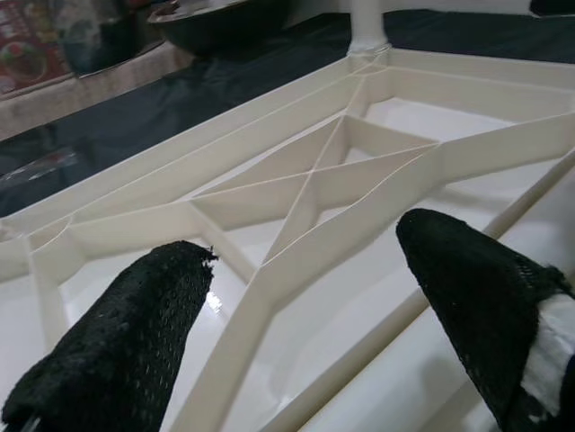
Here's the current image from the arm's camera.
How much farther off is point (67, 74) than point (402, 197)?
That's about 0.674 metres.
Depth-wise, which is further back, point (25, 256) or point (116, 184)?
It's point (116, 184).
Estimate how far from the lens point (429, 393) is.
Roughly 0.138 metres from the viewpoint.
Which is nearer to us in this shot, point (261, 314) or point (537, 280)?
Pretty sure it's point (537, 280).
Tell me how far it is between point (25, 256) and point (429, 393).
About 0.312 metres.
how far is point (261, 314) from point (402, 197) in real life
~0.125 metres
